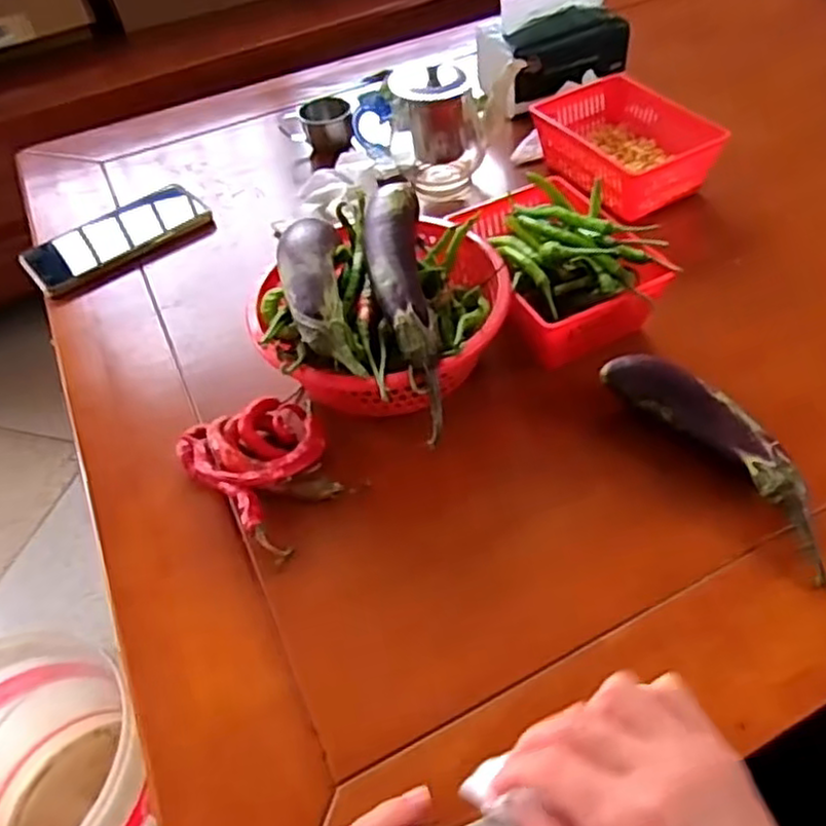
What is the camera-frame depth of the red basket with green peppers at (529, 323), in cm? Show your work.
Edges: (526, 185), (620, 340)
Real size across the line of sight ≈ 13.7 cm
Apparent size = √((620 − 526)² + (340 − 185)²) = 181 px
Focal length ≈ 710 px
Depth = focal length × real size ÷ apparent size = 710 × 13.7 ÷ 181 = 53.7 cm
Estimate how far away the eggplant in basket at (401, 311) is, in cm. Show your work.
Edges: (385, 185), (428, 445)
Real size across the line of sight ≈ 17.0 cm
Apparent size = √((428 − 385)² + (445 − 185)²) = 264 px
Depth = focal length × real size ÷ apparent size = 710 × 17.0 ÷ 264 = 45.7 cm
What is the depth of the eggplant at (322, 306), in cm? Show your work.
Edges: (318, 218), (353, 374)
Real size across the line of sight ≈ 10.3 cm
Apparent size = √((353 − 318)² + (374 − 218)²) = 160 px
Depth = focal length × real size ÷ apparent size = 710 × 10.3 ÷ 160 = 45.7 cm
